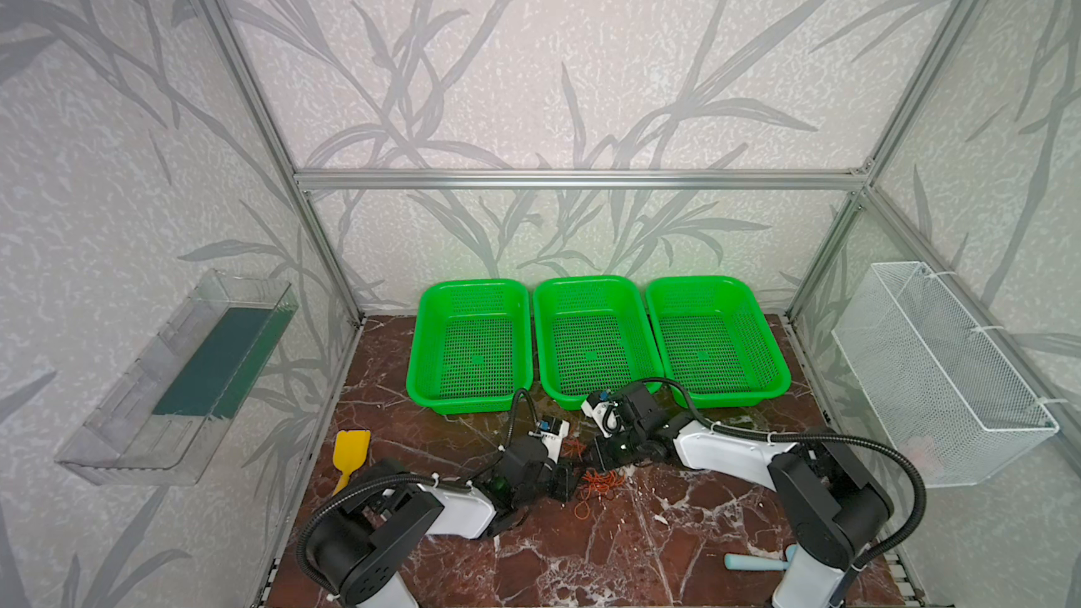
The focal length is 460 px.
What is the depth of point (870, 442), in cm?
47.9
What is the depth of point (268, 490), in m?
0.916
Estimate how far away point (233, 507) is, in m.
0.817
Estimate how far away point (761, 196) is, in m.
1.027
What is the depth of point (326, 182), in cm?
95.5
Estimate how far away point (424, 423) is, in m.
1.030
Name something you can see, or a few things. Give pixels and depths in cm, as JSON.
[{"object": "orange cable", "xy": [619, 494], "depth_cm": 92.0}, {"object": "white wire mesh basket", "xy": [968, 421], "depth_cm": 61.7}]
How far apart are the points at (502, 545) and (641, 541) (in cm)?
26.1
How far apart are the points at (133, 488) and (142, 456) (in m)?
0.044
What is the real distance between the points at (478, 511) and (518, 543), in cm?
26.3
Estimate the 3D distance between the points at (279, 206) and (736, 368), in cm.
107.7
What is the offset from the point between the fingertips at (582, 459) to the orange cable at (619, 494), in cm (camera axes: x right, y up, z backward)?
7.5, -7.1, -0.3
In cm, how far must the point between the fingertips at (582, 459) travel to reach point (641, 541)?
18.6
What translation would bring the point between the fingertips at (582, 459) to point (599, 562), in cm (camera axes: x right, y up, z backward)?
2.7, -16.9, 8.2
